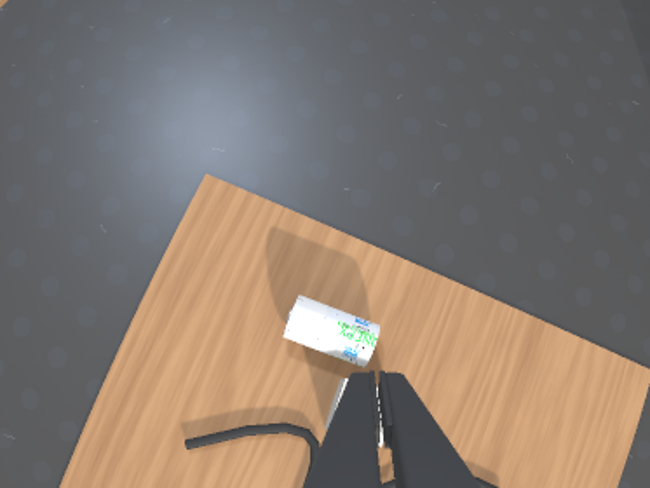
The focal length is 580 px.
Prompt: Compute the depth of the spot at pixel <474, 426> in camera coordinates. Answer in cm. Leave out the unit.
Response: 33.2

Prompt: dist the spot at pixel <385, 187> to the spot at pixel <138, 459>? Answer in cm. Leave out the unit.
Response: 22.8

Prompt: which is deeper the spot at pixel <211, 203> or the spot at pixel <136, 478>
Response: spot at pixel <211, 203>

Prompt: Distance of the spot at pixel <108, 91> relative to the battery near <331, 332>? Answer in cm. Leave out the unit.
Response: 22.6

